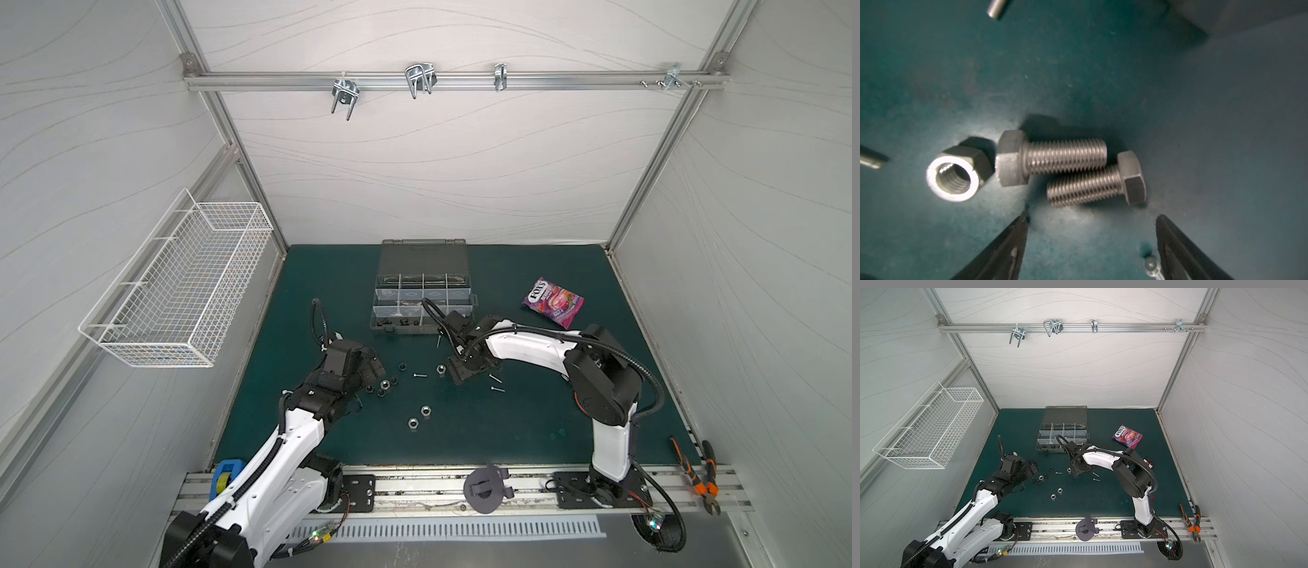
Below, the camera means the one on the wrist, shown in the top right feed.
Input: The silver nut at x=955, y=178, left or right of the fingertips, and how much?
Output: 69 mm to the left
